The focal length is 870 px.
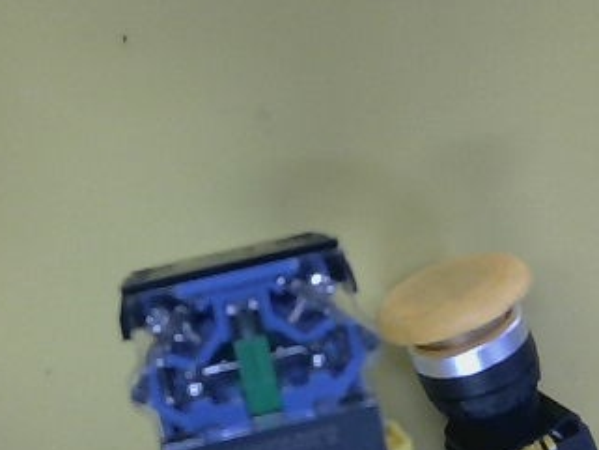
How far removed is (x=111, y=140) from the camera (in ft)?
0.679

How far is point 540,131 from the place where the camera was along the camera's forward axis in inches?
9.19

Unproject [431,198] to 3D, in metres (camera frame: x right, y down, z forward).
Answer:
(0.034, -0.007, 0.229)

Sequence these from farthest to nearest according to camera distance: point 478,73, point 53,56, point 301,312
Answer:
point 478,73 > point 53,56 > point 301,312

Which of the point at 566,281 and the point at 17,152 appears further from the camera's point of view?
the point at 566,281

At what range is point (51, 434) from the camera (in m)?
0.213

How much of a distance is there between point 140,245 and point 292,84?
5.4 centimetres

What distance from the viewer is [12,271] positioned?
8.08 inches

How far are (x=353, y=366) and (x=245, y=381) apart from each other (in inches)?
0.67

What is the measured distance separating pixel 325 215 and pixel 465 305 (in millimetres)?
44

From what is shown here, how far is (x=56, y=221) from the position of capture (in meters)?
0.206

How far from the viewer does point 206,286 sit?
0.134 meters

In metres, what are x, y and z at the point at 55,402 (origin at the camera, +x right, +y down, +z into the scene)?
(-0.061, 0.044, 0.212)

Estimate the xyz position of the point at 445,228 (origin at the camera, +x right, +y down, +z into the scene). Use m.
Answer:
(0.038, 0.001, 0.231)

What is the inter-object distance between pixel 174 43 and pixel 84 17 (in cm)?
2.1

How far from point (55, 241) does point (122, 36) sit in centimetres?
5.1

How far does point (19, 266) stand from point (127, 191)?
32 mm

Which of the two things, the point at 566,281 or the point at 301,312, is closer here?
the point at 301,312

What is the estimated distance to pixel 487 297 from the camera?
0.655 ft

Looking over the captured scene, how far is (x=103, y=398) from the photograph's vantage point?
0.215m

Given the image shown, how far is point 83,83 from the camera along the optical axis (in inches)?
8.02

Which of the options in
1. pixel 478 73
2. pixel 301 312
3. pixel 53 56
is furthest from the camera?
pixel 478 73
